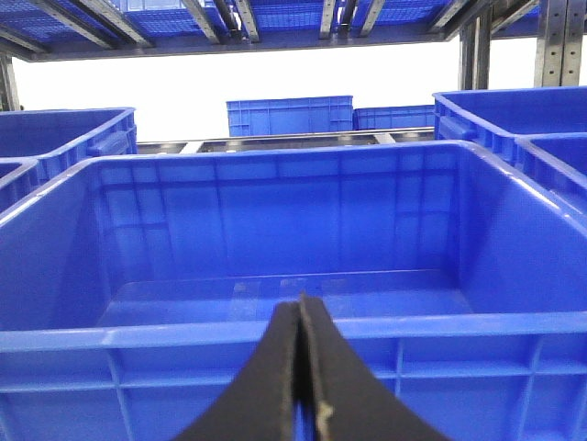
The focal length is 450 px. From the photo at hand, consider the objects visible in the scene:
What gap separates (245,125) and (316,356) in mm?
1522

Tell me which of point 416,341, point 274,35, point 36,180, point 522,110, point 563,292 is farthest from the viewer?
point 274,35

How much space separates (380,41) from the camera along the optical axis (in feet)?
7.01

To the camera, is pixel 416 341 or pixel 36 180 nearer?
pixel 416 341

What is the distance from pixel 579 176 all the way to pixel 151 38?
206.1 centimetres

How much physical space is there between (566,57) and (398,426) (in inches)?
62.27

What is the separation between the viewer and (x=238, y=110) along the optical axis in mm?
1559

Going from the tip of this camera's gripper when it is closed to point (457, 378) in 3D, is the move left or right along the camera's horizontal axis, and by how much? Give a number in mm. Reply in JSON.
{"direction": "right", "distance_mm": 78}

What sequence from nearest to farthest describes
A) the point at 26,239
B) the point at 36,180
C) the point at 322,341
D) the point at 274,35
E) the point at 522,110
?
1. the point at 322,341
2. the point at 26,239
3. the point at 36,180
4. the point at 522,110
5. the point at 274,35

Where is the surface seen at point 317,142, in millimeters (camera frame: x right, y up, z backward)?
(71, 175, -1180)

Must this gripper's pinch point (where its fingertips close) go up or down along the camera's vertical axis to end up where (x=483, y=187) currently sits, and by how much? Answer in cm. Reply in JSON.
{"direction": "up", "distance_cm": 5.3}

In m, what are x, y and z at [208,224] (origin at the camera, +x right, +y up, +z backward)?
(-0.096, -0.017, -0.530)

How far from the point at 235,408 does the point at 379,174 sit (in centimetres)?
45.6

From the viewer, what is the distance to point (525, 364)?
217 millimetres

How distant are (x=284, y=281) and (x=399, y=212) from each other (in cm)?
15.9

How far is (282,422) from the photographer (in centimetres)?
6.5

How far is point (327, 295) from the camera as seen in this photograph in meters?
0.52

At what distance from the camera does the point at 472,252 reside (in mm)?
473

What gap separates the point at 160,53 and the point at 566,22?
1638 millimetres

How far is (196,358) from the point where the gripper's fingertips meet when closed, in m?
0.12

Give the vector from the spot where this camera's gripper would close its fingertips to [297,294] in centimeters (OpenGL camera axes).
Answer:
(0.5, -6.6, -40.7)

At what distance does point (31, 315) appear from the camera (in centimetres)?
37.2

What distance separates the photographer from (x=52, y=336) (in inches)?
8.42

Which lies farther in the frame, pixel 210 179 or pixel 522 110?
pixel 522 110

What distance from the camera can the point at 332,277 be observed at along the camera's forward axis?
550 millimetres

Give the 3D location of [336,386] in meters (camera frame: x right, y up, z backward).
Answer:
(0.007, -0.029, -0.075)

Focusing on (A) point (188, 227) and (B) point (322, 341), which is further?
(A) point (188, 227)
